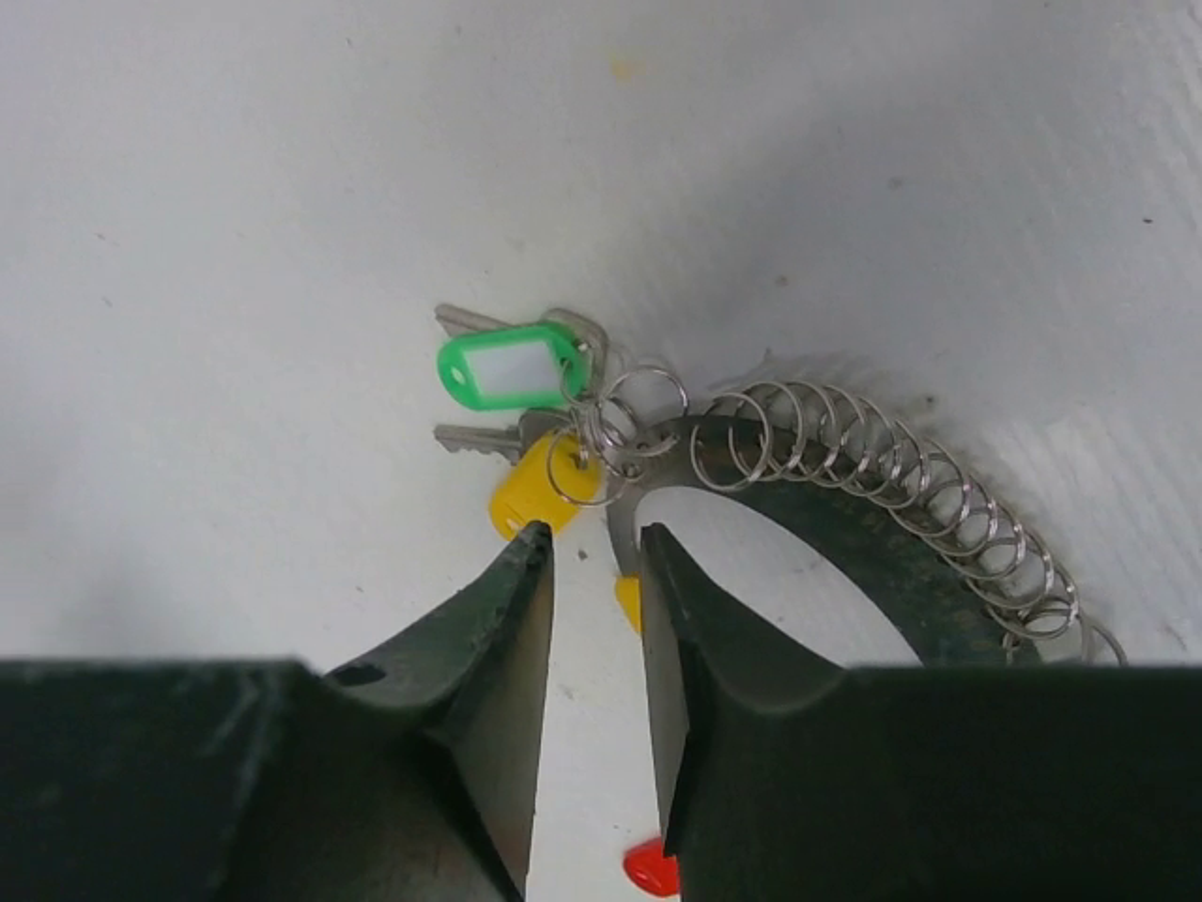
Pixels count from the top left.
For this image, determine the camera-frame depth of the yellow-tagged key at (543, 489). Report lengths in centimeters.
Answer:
around 20.9 cm
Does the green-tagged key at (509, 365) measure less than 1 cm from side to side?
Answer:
no
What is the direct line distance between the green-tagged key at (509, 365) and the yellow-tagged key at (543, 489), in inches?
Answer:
around 1.4 in
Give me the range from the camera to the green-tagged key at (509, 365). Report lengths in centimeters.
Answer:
around 19.8 cm
